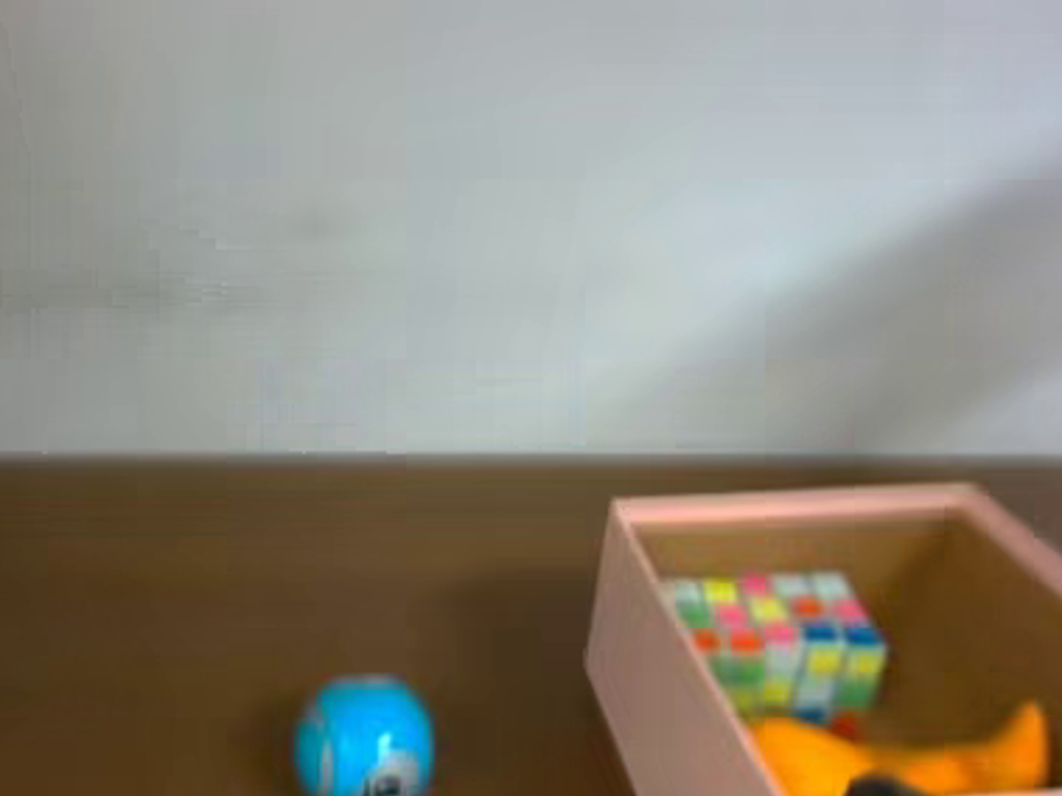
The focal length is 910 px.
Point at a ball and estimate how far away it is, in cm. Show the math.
Position in the image: (365, 724)
Endpoints: (296, 757), (430, 726)
Apparent size = √((430 − 296)² + (757 − 726)²) = 138 px
True size ≈ 5.8 cm
Distance from the camera = focal length × true size ÷ apparent size = 910 × 5.8 ÷ 138 = 38.2 cm
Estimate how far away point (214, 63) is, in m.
0.551
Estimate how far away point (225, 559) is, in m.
0.573
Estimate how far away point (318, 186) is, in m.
0.590
